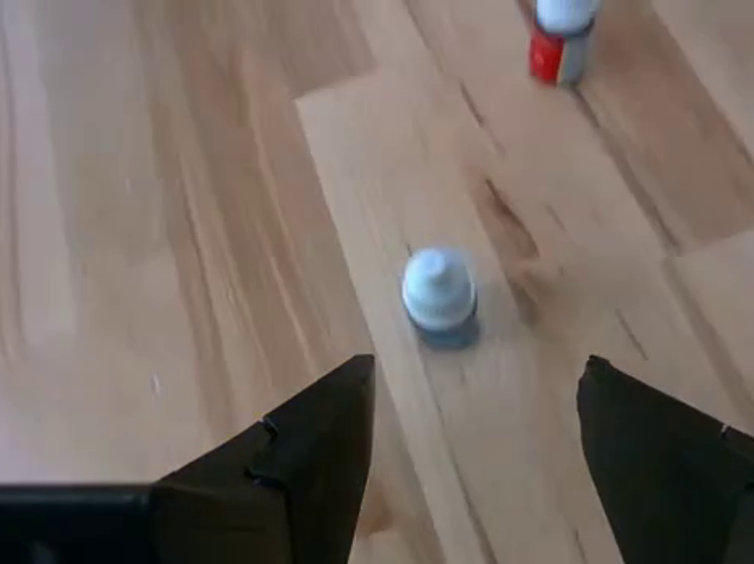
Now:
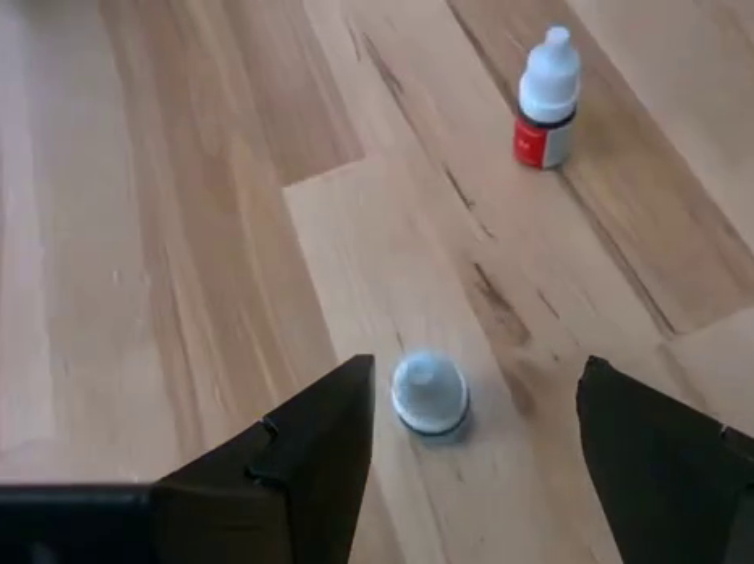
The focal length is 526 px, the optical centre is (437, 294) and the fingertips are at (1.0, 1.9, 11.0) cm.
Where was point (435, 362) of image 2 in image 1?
[444, 259]
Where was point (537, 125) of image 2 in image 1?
[554, 37]
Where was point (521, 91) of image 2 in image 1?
[539, 0]
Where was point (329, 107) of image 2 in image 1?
[340, 18]
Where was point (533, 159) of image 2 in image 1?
[547, 75]
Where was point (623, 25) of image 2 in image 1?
out of view
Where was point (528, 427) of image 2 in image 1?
[532, 337]
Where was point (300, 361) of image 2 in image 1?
[313, 274]
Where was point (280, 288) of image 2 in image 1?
[293, 201]
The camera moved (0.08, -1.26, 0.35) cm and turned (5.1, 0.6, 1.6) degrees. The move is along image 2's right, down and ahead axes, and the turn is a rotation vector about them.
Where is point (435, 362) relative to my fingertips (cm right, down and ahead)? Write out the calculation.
Same point in image 1: (444, 259)
Lens distortion: small
Corrected for the turn = (444, 259) rotated by (-5.1, -0.6, -1.6) degrees = (438, 306)
Shift in y = 306 - 362 = -56 px
Pixels from centre = 306 - 294 = 12 px
Depth = (focal length · move down - pixels from centre · move ahead) / shift = (526 · (-1.26) - 12 · 0.35) / (-56) = (-662.76 - 4.2) / (-56) = -666.96 / (-56) = 11.9 cm
Right of the camera = (x - centre x) · depth / focal length = (435 - 437) · 11.9 / 526 = 0.0 cm
Down from the camera = (y - centre y) · depth / focal length = (362 - 294) · 11.9 / 526 = 1.5 cm
From the fingertips = (right, down, depth) - fingertips = (0.0, 1.5, 11.9) - (1.0, 1.9, 11.0) = (-1.0, -0.4, 0.9) cm
Between the fingers? maybe
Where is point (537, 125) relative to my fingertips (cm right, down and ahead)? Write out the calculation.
Same point in image 1: (554, 37)
Lens distortion: small
Corrected for the turn = (554, 37) rotated by (-5.1, -0.6, -1.6) degrees = (538, 90)
Shift in y = 90 - 125 = -35 px
Pixels from centre = 90 - 294 = -204 px
Depth = (focal length · move down - pixels from centre · move ahead) / shift = (526 · (-1.26) - (-204) · 0.35) / (-35) = (-662.76 - (-71.4)) / (-35) = -591.36 / (-35) = 16.9 cm
Right of the camera = (x - centre x) · depth / focal length = (537 - 437) · 16.9 / 526 = 3.2 cm
Down from the camera = (y - centre y) · depth / focal length = (125 - 294) · 16.9 / 526 = -5.4 cm
From the fingertips = (right, down, depth) - fingertips = (3.2, -5.4, 16.9) - (1.0, 1.9, 11.0) = (2.2, -7.3, 5.9) cm
Between the fingers? no
